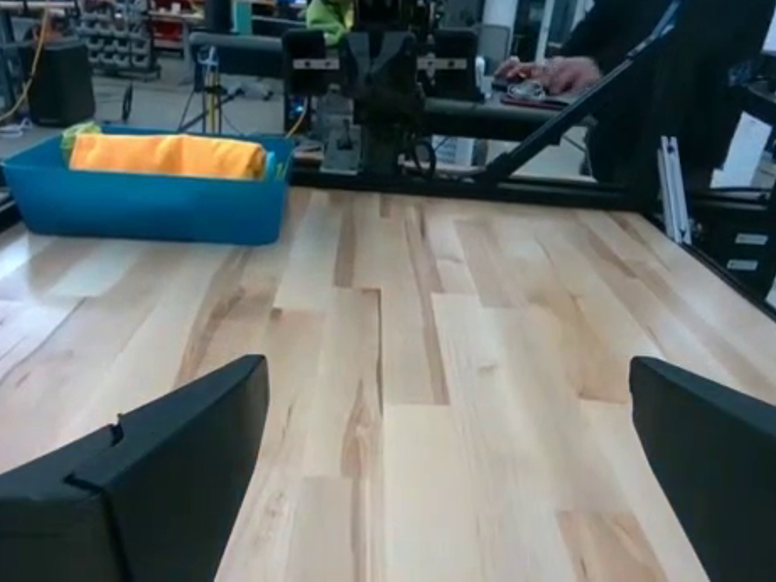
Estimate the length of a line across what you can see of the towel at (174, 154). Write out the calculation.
Physical span ≈ 19.6 cm
Opposite edges: (75, 149), (266, 160)
Span in the image = √((266 − 75)² + (160 − 149)²) = 191 px
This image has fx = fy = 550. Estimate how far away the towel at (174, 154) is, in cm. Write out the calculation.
Distance from the camera = focal length × physical span / span in the image = 550 × 19.6 / 191 = 56.4 cm
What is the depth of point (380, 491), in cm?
29.3
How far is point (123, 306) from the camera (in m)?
0.431
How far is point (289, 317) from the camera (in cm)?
42.3
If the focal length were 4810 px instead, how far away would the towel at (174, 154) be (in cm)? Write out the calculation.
Distance from the camera = focal length × physical span / span in the image = 4810 × 19.6 / 191 = 493.6 cm
